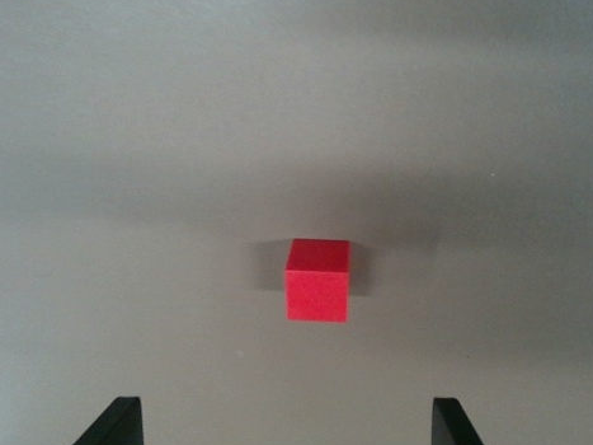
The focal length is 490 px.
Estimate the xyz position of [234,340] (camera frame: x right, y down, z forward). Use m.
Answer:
(-0.043, 0.081, 0.338)

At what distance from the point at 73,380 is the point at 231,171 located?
0.218 m

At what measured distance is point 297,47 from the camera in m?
0.245

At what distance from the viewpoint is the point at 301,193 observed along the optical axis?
28.5 centimetres

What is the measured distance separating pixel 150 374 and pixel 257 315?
10.0 cm

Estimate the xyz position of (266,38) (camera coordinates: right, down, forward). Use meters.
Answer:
(-0.015, -0.089, 0.245)

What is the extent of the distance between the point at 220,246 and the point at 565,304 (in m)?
0.217

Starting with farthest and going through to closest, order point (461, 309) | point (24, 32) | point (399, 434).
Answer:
point (399, 434), point (461, 309), point (24, 32)

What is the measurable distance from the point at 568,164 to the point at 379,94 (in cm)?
10.8

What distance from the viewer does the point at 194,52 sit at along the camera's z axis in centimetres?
25.3

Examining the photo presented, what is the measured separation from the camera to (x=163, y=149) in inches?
11.13

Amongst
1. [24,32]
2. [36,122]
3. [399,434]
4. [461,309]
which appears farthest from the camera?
[399,434]

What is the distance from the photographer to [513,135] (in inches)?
9.99

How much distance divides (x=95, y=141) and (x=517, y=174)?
0.766ft

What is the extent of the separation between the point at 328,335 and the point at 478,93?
176 millimetres

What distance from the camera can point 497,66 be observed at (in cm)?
23.8

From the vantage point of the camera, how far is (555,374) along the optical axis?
31.9 centimetres

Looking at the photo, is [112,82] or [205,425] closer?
[112,82]

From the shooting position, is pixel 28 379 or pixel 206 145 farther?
pixel 28 379

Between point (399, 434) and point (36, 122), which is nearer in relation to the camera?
point (36, 122)

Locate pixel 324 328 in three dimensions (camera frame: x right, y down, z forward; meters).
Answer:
(0.019, 0.070, 0.323)

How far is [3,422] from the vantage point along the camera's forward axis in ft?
1.329

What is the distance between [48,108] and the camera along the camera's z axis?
274mm
